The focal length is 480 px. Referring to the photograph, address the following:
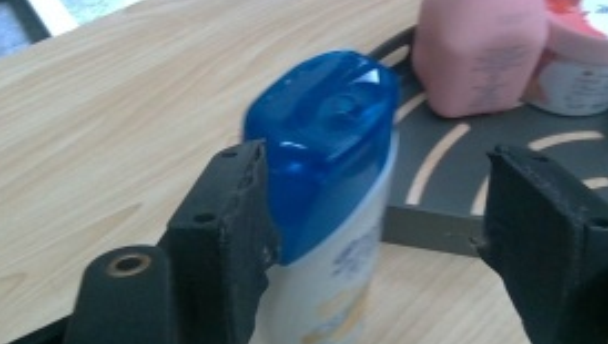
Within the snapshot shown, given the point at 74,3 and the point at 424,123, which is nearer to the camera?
the point at 424,123

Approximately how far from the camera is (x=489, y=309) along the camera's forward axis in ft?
0.845

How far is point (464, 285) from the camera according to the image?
0.872 ft

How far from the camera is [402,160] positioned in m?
0.319

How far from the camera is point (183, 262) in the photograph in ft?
0.248

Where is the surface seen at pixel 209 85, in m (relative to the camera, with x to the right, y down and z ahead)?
(-0.070, -0.065, 0.368)

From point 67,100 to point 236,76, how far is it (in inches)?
4.86

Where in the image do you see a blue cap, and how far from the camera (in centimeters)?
(327, 207), 11.5 centimeters

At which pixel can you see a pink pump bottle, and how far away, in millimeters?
[480,41], 277 millimeters

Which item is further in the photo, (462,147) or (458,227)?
(462,147)

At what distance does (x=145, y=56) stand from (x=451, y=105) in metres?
0.241

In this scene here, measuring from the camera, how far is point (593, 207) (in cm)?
7.5

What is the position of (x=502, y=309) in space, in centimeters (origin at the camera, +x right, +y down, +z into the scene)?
(10.9, 7.5, 25.7)

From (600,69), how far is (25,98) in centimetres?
40.1

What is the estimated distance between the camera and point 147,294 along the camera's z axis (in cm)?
6.5

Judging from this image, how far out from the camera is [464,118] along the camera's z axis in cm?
33.9

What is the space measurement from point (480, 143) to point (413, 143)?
0.152 feet

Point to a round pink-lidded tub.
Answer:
(591, 32)

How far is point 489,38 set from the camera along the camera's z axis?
0.276 m

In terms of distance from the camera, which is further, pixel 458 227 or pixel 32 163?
pixel 32 163
